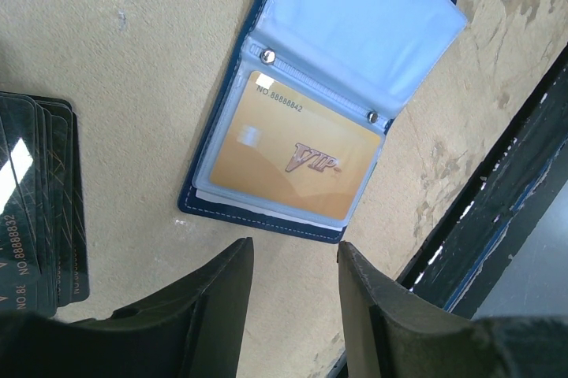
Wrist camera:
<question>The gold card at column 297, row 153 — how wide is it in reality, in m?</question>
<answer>That'd be about 0.053 m.</answer>
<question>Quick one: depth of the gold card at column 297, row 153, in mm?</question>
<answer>That's 170 mm.</answer>
